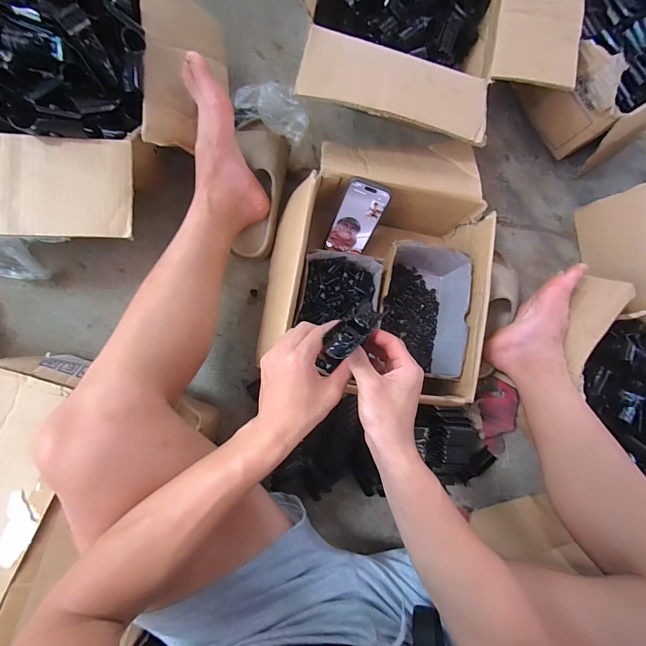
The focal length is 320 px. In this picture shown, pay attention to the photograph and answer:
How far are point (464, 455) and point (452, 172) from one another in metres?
0.504

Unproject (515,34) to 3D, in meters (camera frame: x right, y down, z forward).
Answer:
(0.326, -0.489, 0.542)

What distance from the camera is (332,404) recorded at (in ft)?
1.112

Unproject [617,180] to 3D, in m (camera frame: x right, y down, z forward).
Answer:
(0.685, -0.331, 0.742)

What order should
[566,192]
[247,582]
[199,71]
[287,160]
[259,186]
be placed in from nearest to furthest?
1. [247,582]
2. [199,71]
3. [259,186]
4. [287,160]
5. [566,192]

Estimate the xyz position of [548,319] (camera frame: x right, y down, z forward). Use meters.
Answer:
(0.378, -0.005, 0.537)

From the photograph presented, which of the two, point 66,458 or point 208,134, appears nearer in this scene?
point 66,458

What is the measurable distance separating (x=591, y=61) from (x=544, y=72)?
109mm

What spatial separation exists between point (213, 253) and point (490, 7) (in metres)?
0.712

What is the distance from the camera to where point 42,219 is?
0.418m

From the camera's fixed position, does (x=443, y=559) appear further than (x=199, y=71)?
No

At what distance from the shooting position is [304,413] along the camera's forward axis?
0.325 metres

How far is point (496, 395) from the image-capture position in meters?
0.601

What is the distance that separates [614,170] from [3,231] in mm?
1147

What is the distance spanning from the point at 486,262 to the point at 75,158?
61.2 centimetres

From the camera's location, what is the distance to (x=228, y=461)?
32.0 centimetres

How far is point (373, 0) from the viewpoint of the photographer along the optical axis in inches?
23.32

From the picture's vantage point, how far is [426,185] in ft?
1.663

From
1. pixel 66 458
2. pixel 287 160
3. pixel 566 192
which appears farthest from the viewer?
pixel 566 192

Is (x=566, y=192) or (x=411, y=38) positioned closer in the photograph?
(x=411, y=38)

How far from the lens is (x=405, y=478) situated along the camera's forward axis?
316 millimetres

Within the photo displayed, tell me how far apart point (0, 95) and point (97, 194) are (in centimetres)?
15.2

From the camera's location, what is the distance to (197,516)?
0.296 meters
